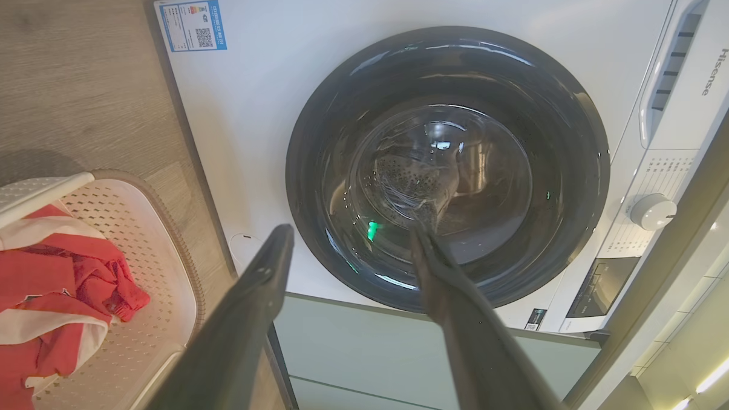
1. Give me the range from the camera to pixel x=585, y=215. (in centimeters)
The camera is 42.3 cm from pixel x=585, y=215.
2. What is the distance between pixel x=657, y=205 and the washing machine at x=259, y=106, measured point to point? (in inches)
That's roughly 24.6 in.
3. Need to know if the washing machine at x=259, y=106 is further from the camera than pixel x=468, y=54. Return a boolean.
True
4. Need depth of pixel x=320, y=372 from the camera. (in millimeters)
Somewhere near 935 mm.
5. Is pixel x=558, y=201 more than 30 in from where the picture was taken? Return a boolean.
False
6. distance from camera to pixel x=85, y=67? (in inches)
14.9 in.
